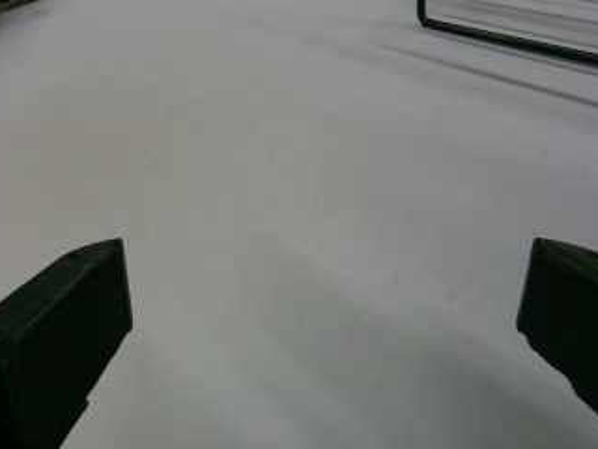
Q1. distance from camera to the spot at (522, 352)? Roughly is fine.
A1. 0.12 m

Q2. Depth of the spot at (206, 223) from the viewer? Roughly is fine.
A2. 0.17 m

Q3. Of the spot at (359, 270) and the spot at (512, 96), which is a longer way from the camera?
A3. the spot at (512, 96)

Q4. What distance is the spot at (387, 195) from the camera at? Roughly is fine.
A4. 0.16 m

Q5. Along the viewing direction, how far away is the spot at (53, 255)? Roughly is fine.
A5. 0.18 m

